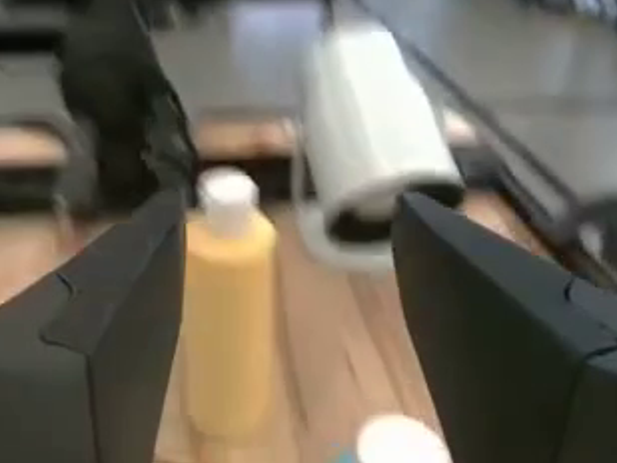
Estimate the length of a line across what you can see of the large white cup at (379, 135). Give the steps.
Real size ≈ 20.6 cm
Opposite edges: (379, 22), (379, 272)
Apparent size = 272 − 22 = 250 px
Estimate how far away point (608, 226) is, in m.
0.553
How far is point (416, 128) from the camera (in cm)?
46.4
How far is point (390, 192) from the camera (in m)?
0.479
